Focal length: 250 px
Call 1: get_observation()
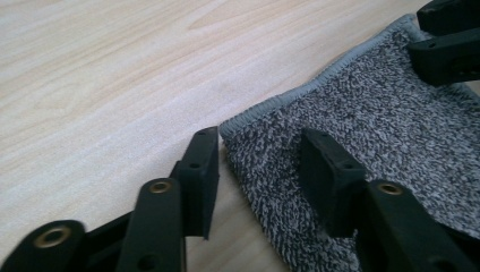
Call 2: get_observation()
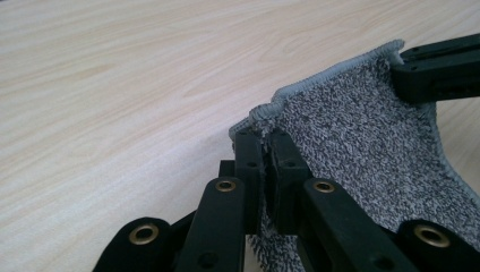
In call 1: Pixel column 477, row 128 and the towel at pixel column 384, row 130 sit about 0.046 metres from each other.
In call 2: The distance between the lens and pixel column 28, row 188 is 0.145 metres.
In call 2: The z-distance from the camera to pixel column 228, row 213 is 0.061 metres.
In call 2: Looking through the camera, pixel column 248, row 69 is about 0.207 metres away.
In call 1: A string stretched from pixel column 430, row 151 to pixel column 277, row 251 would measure 0.076 metres.
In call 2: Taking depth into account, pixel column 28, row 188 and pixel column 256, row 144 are 0.145 metres apart.
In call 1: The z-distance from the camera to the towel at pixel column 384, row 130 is 0.105 metres.
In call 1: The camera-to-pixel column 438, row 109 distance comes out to 0.113 metres.
